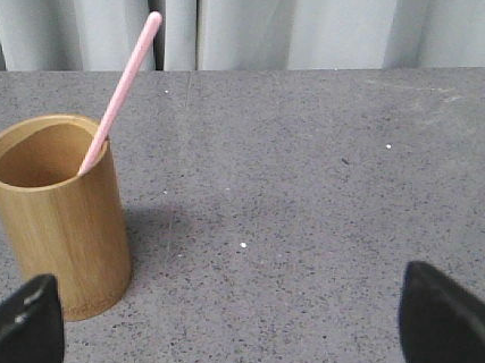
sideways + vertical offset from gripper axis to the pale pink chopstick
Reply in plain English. Go 47 mm left and 30 mm up.
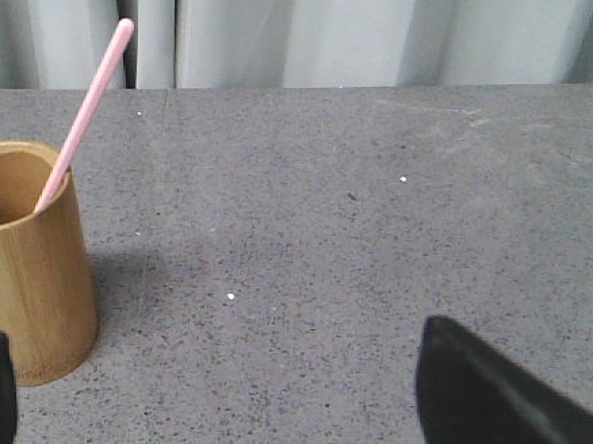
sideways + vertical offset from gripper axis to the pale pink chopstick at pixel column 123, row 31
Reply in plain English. Go 47 mm left and 29 mm up.
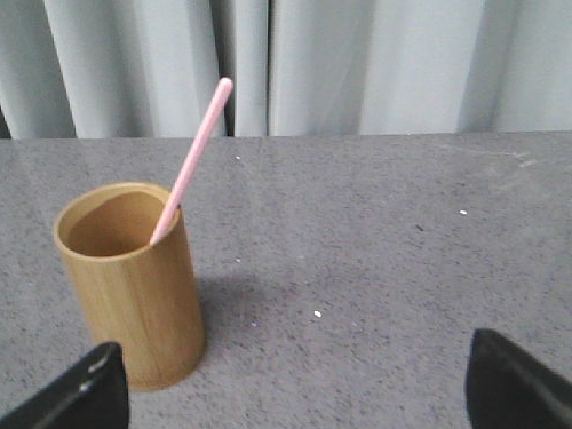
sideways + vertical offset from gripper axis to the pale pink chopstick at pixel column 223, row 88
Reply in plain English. Go 45 mm left and 29 mm up.
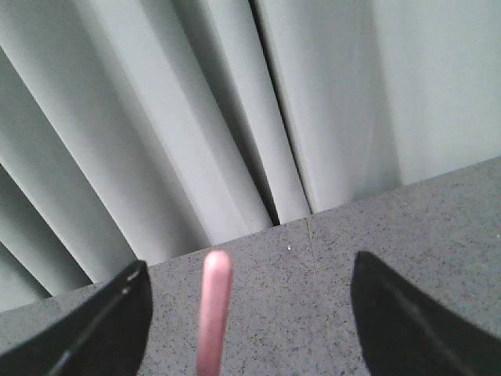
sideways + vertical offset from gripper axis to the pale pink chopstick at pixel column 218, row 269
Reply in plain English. Go 11 mm left and 14 mm up.
